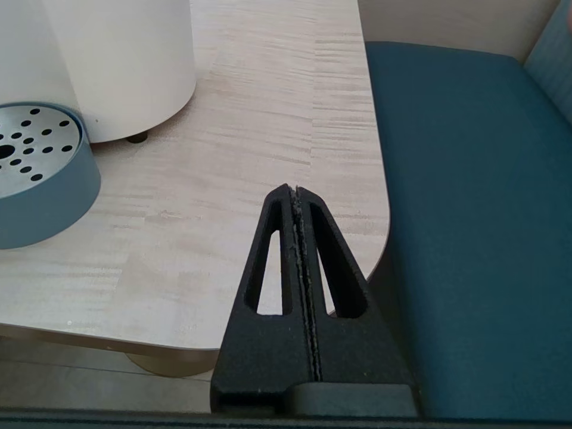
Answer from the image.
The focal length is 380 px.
range offset the spot at [423, 370] behind the spot at [357, 151] (cm) = 17.2
nearest pick (the spot at [515, 350], the spot at [0, 115]) = spot at [0, 115]
the spot at [89, 302] camera depth (cm) = 24.6
shallower of the spot at [92, 72] and the spot at [231, 56] = spot at [92, 72]
dist the spot at [92, 72] to the spot at [423, 370] (cm) = 52.0
3D distance between the spot at [515, 350] and the spot at [357, 151] (cm) = 39.4
